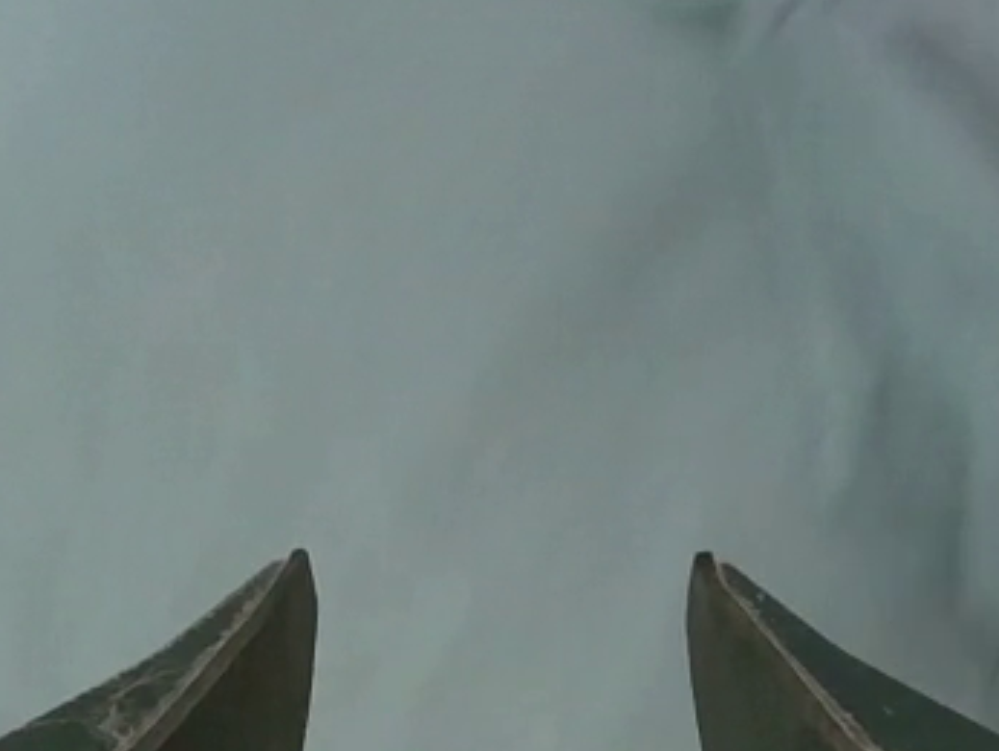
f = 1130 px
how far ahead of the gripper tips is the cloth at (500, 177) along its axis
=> ~0.157m.
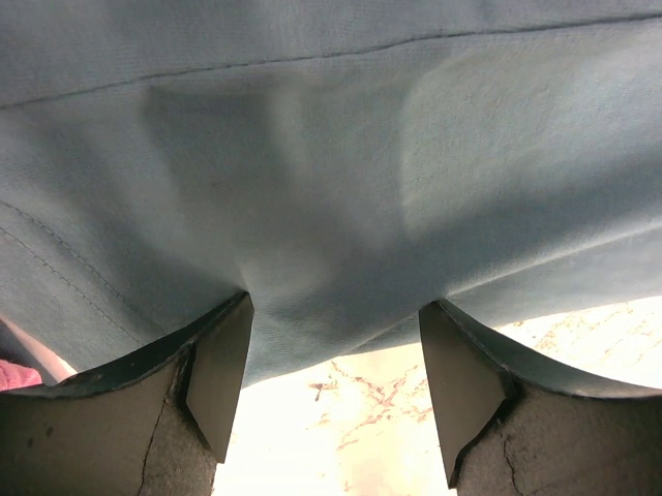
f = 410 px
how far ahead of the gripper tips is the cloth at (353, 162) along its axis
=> ~0.018m.
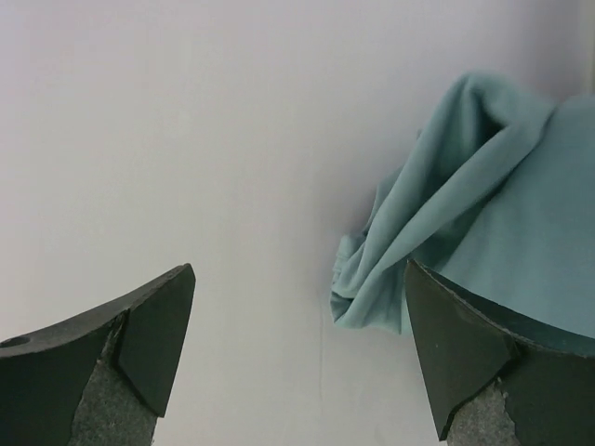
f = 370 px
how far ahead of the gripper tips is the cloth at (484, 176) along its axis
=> ~0.074m.
